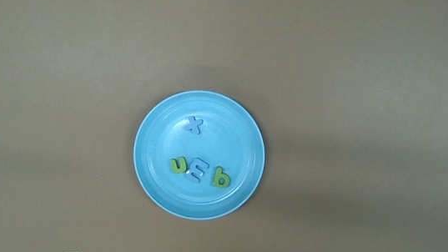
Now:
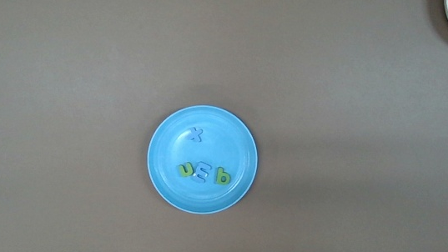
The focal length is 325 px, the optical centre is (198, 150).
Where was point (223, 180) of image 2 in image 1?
[221, 182]
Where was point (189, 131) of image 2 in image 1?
[187, 120]
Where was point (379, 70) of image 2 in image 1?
[428, 68]
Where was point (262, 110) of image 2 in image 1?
[277, 104]
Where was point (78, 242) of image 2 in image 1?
[49, 234]
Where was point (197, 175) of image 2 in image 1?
[191, 173]
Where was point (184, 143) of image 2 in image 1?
[180, 133]
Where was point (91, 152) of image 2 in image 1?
[71, 133]
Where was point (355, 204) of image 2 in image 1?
[377, 228]
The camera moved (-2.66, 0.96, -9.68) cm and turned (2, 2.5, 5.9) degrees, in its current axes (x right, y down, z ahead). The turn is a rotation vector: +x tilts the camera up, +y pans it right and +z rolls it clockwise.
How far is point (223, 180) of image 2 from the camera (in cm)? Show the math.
In image 1: (221, 182)
Lens distortion: small
Corrected for the turn = (221, 182) rotated by (-2, -2.5, -5.9) degrees = (211, 192)
Parallax in x = 211 - 223 = -12 px
Pixels from centre = 211 - 198 = 13 px
Depth = (focal length * move right - pixels from centre * move ahead) / parallax = (325 * (-2.66) - 13 * (-9.68)) / (-12) = (-864.5 - (-125.84)) / (-12) = -738.66 / (-12) = 61.6 cm
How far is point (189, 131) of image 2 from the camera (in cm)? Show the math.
In image 1: (187, 120)
Lens distortion: small
Corrected for the turn = (187, 120) rotated by (-2, -2.5, -5.9) degrees = (170, 133)
Parallax in x = 170 - 189 = -19 px
Pixels from centre = 170 - 198 = -28 px
Depth = (focal length * move right - pixels from centre * move ahead) / parallax = (325 * (-2.66) - (-28) * (-9.68)) / (-19) = (-864.5 - 271.04) / (-19) = -1135.54 / (-19) = 59.8 cm
